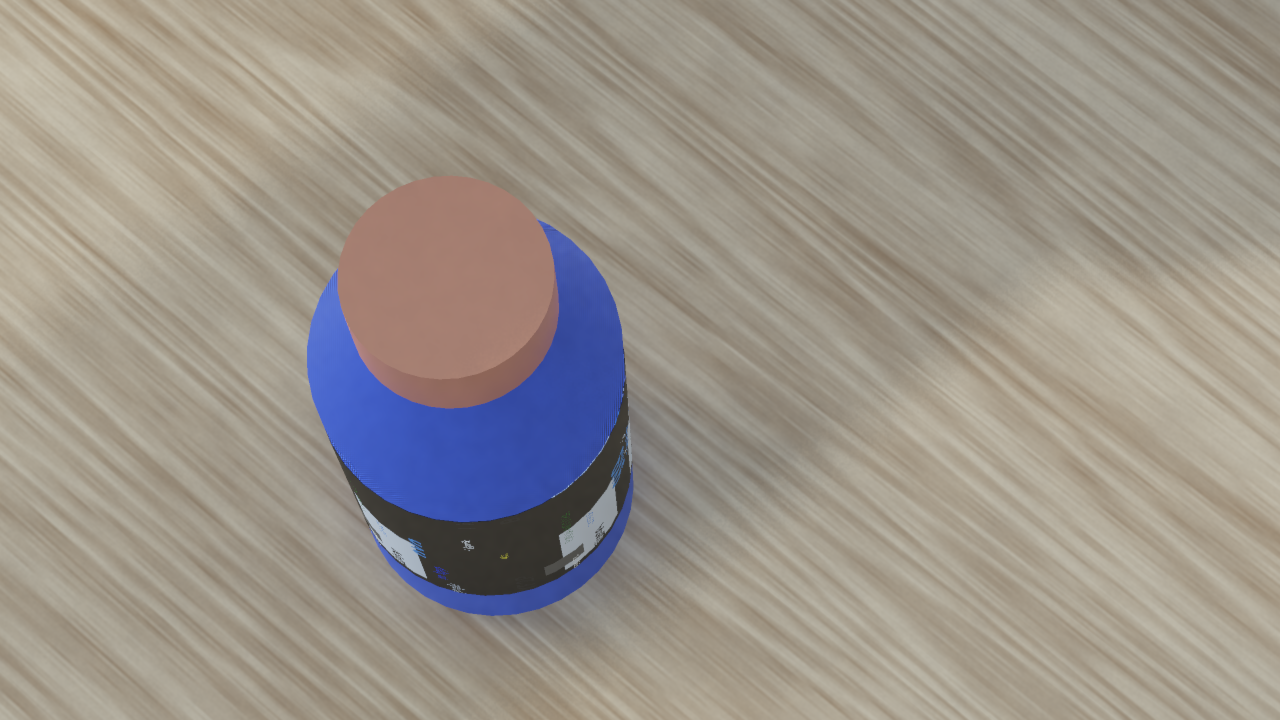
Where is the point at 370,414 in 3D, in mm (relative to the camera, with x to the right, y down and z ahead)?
(-39, 8, 374)

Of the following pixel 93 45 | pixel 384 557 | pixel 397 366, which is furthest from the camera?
pixel 93 45

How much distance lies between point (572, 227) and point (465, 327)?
11.7cm

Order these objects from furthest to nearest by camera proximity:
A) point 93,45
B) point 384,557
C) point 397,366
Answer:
point 93,45 → point 384,557 → point 397,366

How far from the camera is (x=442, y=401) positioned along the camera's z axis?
363 millimetres

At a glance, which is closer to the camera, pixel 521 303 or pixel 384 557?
pixel 521 303

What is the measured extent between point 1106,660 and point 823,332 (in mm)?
76

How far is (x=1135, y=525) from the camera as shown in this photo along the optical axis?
451 millimetres

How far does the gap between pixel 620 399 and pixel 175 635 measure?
0.103 meters

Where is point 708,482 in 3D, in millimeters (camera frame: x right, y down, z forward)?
(12, 21, 455)

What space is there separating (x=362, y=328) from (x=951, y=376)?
0.460 ft

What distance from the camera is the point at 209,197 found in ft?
1.555

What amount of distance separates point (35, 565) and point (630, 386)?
108 mm

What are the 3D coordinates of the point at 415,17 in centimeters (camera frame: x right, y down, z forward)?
(-4.2, -6.4, 48.5)

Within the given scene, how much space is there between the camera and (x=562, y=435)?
0.378 metres

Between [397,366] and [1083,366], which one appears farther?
[1083,366]

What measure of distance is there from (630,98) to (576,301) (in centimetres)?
10.9

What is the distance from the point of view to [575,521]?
41.1 centimetres

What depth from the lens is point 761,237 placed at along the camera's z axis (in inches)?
18.48

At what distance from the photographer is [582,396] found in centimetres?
37.8

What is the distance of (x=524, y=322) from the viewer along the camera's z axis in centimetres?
35.6

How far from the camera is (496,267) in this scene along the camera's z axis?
0.358 m
